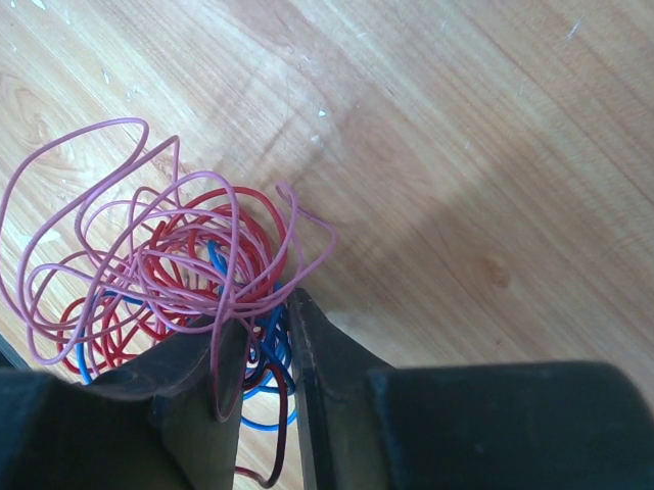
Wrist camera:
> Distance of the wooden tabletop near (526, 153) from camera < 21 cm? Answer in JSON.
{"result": true}
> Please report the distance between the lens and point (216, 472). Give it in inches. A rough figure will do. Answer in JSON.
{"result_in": 4}
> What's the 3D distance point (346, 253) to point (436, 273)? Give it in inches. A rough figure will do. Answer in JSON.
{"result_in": 1}
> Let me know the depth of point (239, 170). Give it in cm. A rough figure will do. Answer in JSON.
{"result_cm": 14}
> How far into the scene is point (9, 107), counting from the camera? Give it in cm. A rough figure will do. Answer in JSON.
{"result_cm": 17}
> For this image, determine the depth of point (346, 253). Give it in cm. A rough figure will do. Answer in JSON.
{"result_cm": 14}
